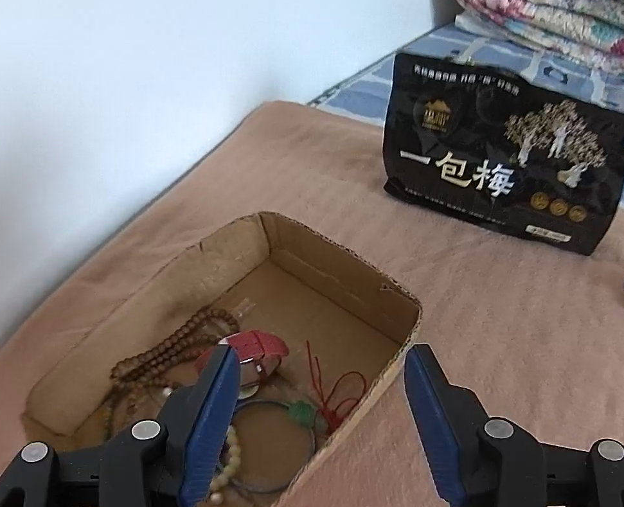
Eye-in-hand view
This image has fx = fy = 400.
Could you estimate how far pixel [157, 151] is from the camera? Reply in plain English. Pixel [157, 151] is at a depth of 17 inches.
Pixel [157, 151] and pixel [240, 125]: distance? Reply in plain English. The distance from pixel [157, 151] to pixel [240, 125] is 5 inches.
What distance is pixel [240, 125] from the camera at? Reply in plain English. From the viewpoint of this photo, pixel [240, 125] is 21 inches away.
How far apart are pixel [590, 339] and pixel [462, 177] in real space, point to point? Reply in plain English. Straight-line distance, pixel [590, 339] to pixel [462, 177]: 7 inches.
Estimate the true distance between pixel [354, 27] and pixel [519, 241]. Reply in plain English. From pixel [354, 27] to pixel [519, 241] it is 20 inches.
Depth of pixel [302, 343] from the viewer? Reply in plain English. In camera coordinates, pixel [302, 343] has a depth of 12 inches.
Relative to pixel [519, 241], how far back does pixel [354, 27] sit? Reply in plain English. Along the optical axis, pixel [354, 27] is offset behind pixel [519, 241] by 11 inches.
